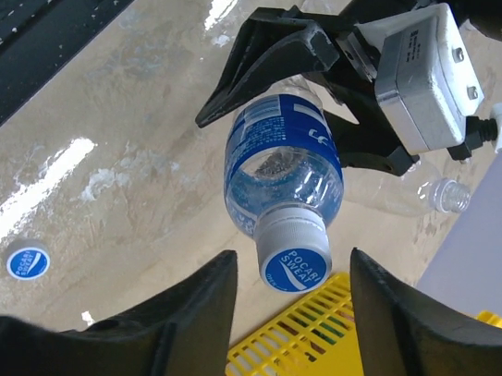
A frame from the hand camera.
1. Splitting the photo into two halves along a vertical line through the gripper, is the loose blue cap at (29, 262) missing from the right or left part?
right
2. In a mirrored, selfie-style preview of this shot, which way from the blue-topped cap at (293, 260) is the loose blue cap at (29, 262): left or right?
right
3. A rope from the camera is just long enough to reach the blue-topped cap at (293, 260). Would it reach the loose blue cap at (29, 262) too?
no
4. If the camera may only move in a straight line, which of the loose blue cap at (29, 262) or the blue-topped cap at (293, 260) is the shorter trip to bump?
the blue-topped cap
